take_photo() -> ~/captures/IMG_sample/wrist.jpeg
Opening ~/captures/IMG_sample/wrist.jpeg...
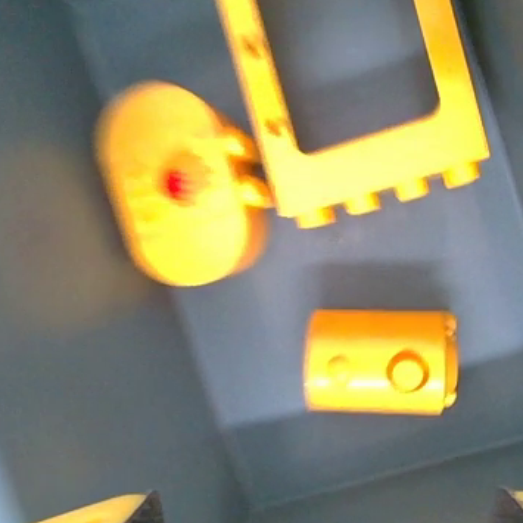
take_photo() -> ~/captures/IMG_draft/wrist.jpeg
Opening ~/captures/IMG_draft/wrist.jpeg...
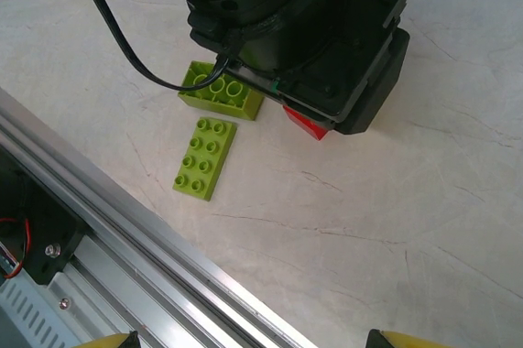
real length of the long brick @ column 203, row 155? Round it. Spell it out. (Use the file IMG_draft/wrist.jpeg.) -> six centimetres
